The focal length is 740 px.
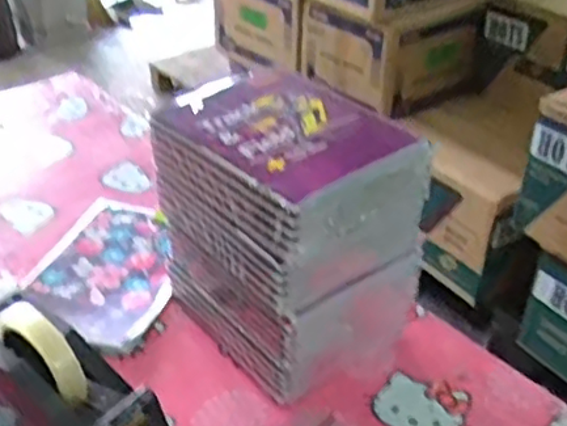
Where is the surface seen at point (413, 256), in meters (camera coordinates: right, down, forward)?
(0.120, 0.040, 0.683)

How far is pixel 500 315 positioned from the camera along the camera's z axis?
1.775 m

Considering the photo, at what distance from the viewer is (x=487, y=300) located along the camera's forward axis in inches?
70.17

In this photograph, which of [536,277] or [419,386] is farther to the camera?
[536,277]

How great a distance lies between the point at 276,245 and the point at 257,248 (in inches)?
1.10

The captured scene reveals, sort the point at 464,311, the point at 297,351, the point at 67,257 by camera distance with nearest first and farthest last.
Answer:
the point at 297,351 → the point at 67,257 → the point at 464,311

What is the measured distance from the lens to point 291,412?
65.7 centimetres

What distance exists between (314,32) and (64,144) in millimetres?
1176

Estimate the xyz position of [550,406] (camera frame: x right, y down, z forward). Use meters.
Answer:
(0.240, 0.174, 0.664)

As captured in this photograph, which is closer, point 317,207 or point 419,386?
point 317,207

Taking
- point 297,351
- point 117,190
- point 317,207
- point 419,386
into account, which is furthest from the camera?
point 117,190

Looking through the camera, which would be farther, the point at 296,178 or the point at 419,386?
the point at 419,386

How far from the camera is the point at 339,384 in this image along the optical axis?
67.3 centimetres

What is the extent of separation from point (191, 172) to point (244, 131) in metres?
0.056

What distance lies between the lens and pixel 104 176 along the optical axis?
99.5 cm

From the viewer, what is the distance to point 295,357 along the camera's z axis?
624mm

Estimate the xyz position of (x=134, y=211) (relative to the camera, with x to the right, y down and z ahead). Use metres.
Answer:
(-0.184, -0.002, 0.908)

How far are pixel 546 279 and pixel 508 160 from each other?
0.503 metres

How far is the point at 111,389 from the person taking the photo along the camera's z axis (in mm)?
579

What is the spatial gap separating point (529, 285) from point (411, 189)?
1087 mm

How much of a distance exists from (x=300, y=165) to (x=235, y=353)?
0.712ft

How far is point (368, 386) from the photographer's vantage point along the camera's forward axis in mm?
689

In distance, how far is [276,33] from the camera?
2217mm
